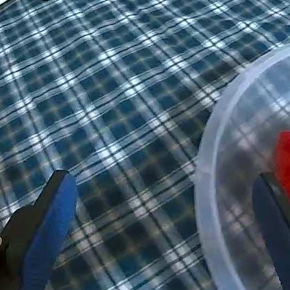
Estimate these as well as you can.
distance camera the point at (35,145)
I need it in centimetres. roughly 22.0 centimetres
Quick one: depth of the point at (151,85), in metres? roughly 0.235 metres
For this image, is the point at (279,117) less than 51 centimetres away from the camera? yes
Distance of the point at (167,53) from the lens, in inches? roughly 9.9 inches
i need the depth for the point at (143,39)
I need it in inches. roughly 10.4 inches
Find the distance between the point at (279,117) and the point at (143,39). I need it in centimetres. roughly 12.7 centimetres
